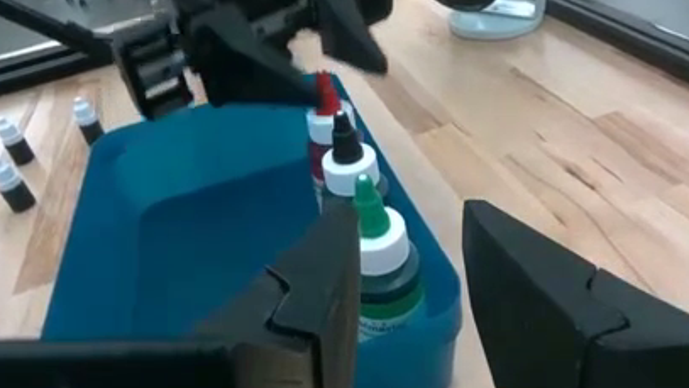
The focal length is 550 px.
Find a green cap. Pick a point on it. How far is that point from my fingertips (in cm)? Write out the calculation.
Where the fingertips would meet: pixel (412, 219), depth ≈ 10.9 cm
Green cap: pixel (366, 195), depth ≈ 21.7 cm
Ahead = object depth - fingertip depth = 21.7 - 10.9 = 10.8 cm
Right of the fingertips ≈ -0.8 cm
Down from the fingertips ≈ 0.9 cm
Total distance = √(ahead² + right² + down²) = √(10.8² + (-0.8)² + 0.9²) = 10.9 cm
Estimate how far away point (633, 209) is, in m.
0.346
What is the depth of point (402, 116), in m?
0.489
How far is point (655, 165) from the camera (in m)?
0.375
